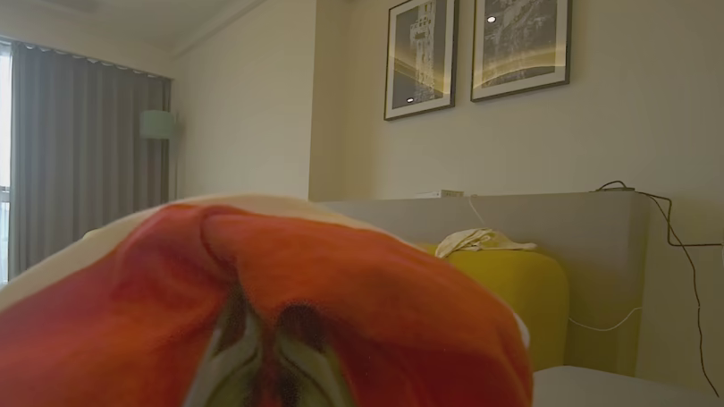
Q1. How far from the camera would you say the surface at (385, 89) is? I need it in m. Just the number.
A1. 2.50

Q2. Depth of the surface at (188, 130) from the viewer? I need it in m. Just the number.
A2. 3.39

Q3. How far would I have to move to get from the surface at (531, 287) to the surface at (424, 23) in a straight line? I need it in m. Just the number.
A3. 1.51

